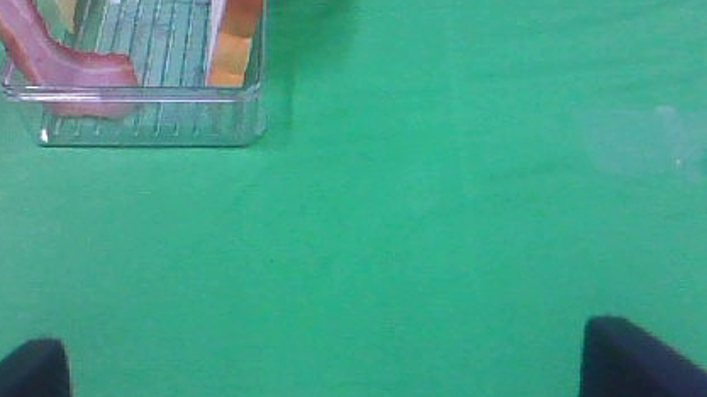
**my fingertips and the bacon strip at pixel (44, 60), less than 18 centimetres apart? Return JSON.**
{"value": false}

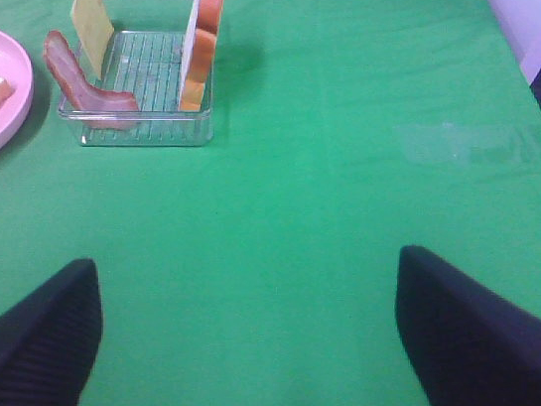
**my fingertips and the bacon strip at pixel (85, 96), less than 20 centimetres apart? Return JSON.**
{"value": false}

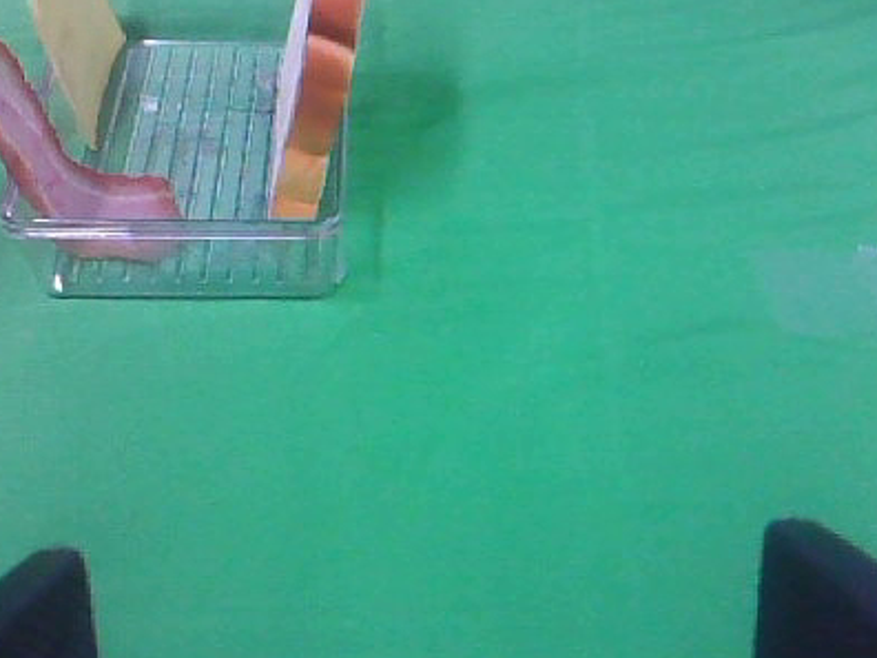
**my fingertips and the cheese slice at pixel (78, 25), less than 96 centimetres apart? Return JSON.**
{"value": true}

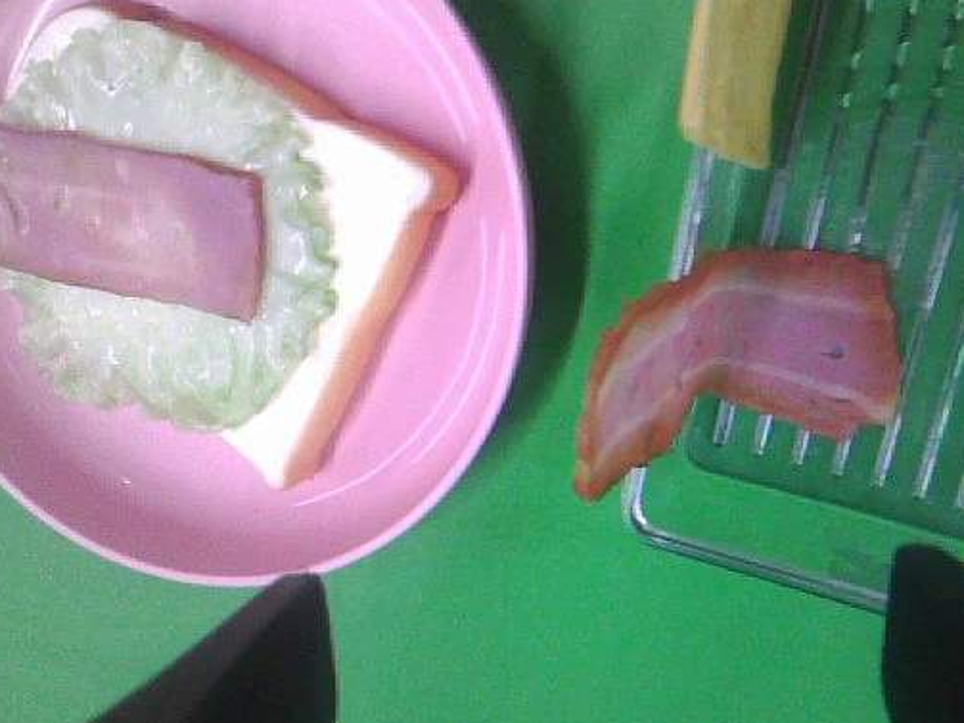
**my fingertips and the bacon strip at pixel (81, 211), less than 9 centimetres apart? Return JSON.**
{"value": false}

